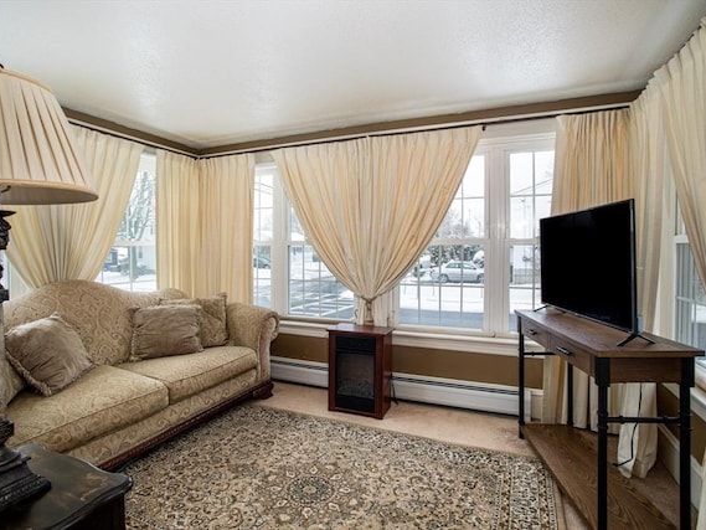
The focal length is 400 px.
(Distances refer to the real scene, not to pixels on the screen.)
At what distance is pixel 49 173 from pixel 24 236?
8.09ft

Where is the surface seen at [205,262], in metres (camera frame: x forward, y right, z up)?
(4.28, -1.58, 0.03)

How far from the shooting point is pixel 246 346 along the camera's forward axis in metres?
3.42

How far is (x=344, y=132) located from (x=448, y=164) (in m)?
1.05

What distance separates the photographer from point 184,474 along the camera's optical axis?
2325 mm

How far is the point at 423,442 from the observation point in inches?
109

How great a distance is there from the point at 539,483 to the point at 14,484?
2387mm

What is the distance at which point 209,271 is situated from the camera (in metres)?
4.25

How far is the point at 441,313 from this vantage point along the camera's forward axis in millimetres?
3517

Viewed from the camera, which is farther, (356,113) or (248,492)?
(356,113)

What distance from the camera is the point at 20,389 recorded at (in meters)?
2.16

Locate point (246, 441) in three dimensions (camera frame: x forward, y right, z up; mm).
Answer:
(2738, -732, -1207)

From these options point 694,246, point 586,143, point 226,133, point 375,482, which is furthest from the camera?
point 226,133

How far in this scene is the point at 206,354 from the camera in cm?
310

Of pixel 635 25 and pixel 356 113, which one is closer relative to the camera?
pixel 635 25

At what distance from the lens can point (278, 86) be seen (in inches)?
111

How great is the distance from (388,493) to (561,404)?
155cm

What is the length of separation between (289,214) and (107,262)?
1731 millimetres

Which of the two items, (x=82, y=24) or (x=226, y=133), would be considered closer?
(x=82, y=24)

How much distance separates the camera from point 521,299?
3.29 meters

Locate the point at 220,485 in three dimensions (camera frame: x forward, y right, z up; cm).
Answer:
(222, -74, -123)

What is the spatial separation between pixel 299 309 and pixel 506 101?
2636mm

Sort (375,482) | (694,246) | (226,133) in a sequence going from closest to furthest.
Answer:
(694,246), (375,482), (226,133)
